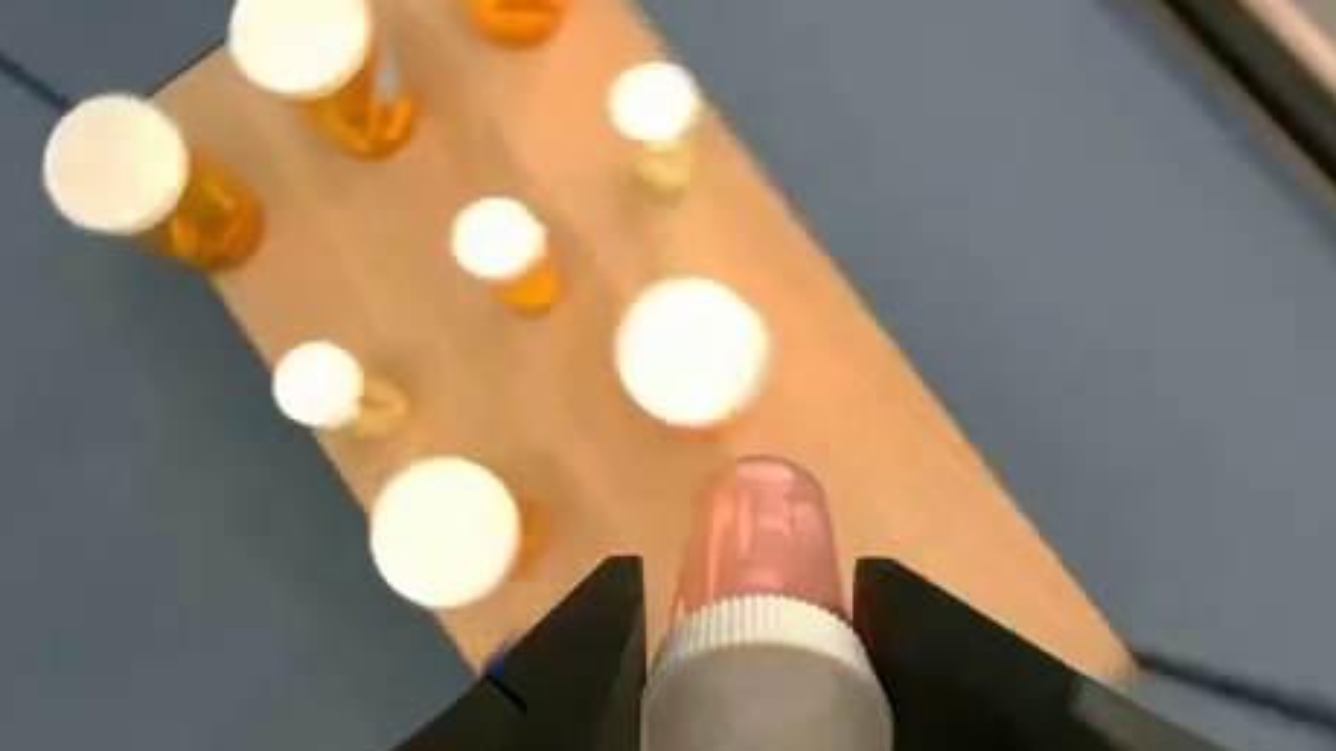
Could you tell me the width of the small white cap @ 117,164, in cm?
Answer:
4.7 cm or so.
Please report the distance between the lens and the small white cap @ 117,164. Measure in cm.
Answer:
Depth: 30.9 cm.
